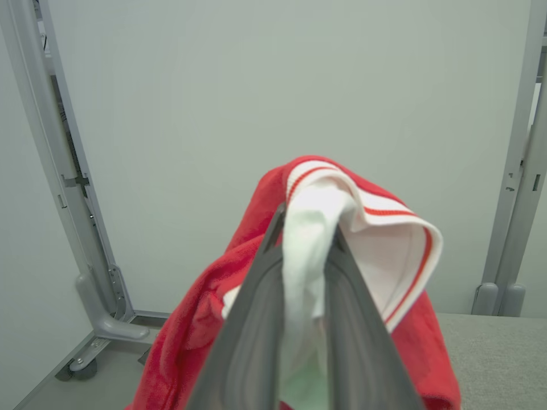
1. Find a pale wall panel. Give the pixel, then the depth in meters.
295,85, 0.539 m
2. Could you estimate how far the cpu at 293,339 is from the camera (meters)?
not found
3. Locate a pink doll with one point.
not visible
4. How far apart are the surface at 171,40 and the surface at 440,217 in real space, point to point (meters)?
0.666
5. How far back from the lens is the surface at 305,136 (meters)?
0.569
